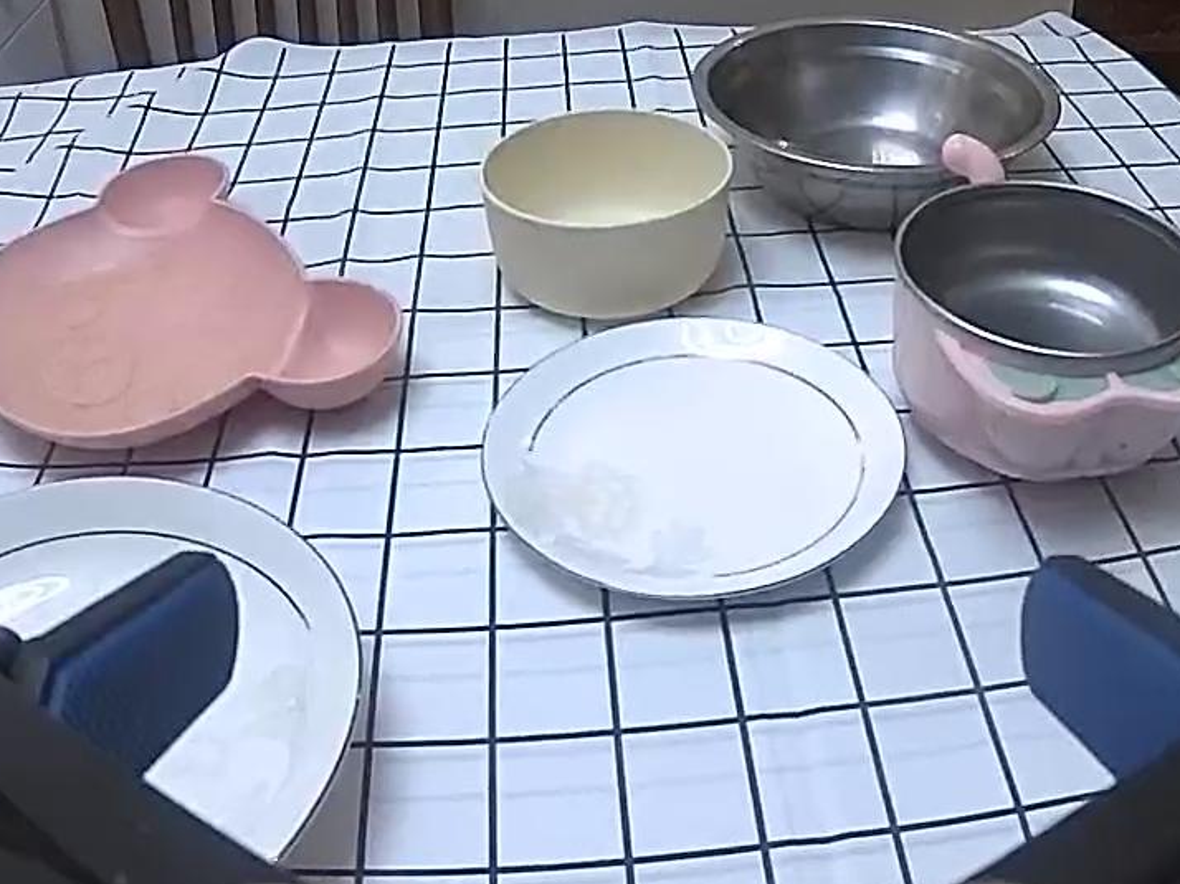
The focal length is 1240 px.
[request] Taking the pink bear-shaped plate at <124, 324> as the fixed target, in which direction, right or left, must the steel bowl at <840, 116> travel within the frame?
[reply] Left.
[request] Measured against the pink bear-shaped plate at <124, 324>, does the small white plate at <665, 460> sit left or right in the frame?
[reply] Right.
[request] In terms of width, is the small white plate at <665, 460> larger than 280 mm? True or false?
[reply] False.
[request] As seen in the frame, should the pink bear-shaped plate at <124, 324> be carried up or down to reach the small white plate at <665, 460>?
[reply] Down.
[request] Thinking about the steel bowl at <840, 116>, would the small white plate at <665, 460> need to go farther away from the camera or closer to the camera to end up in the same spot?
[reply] Farther.
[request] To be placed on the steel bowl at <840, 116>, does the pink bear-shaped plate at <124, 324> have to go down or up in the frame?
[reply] Up.
